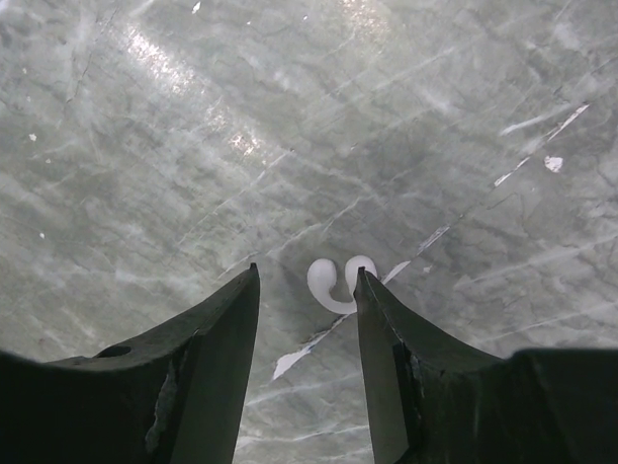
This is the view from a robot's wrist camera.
From where the camera stands, is pixel (x=609, y=58) or pixel (x=46, y=324) closer?

Pixel (x=609, y=58).

Does pixel (x=31, y=212) lie farther from the camera than pixel (x=437, y=19)?

Yep.

camera to pixel (x=493, y=315) longer than camera to pixel (x=248, y=272)?

Yep.

camera to pixel (x=413, y=300) distance pls

168 mm.

what's the real distance pixel (x=31, y=212) to pixel (x=609, y=58)

238 mm.

